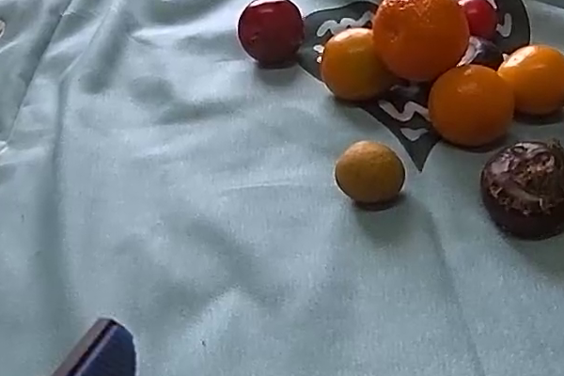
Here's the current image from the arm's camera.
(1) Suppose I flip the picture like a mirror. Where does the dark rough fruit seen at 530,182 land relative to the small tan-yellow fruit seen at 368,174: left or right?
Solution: left
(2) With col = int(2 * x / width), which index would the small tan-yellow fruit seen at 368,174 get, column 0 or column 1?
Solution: column 1
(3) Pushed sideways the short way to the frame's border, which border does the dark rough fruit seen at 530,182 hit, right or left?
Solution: right
